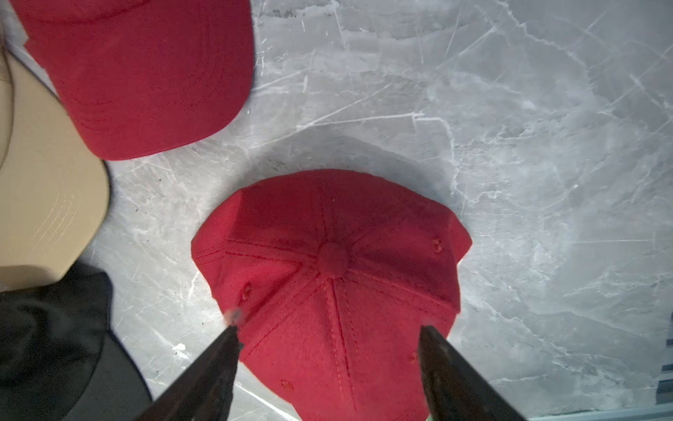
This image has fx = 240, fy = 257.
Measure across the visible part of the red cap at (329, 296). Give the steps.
Physical span ~ 18.4 cm
Opposite edges: (203, 274), (454, 318)
Span in the image = sqrt((454 - 203)**2 + (318 - 274)**2) = 255 px
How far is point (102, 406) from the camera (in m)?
0.237
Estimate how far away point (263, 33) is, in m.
0.176
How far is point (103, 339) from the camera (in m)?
0.228
